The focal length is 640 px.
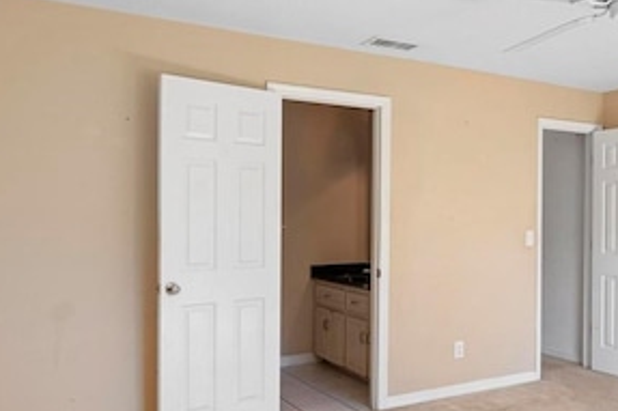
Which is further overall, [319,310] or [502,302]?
[319,310]

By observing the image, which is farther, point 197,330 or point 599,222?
point 599,222

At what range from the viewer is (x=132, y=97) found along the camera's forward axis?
3.74m

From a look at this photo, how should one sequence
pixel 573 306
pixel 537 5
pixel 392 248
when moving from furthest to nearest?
pixel 573 306 > pixel 392 248 > pixel 537 5

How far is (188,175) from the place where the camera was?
3.66 m

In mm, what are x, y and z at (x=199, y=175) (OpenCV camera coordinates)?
(-562, -156, 3696)

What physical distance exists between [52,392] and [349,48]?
8.53 ft

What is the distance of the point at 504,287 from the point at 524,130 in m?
1.25

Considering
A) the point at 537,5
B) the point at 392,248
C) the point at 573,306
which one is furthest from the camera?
the point at 573,306

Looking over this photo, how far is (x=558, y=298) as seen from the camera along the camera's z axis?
5.64 meters

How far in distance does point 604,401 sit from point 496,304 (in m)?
1.06

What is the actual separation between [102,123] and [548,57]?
2765 mm

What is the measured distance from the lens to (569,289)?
551cm

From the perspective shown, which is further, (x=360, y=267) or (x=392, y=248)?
(x=360, y=267)

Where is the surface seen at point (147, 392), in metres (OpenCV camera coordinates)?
(-0.85, 1.04, 3.73)

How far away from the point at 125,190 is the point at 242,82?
923 millimetres

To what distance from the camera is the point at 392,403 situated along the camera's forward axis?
14.2 ft

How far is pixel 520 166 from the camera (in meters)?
4.81

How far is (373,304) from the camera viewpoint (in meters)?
4.38

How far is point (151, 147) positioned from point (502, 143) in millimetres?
2526

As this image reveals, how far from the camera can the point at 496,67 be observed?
452 cm

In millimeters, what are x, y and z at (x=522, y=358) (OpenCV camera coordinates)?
(1701, 1222, 4800)

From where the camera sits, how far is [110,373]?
144 inches
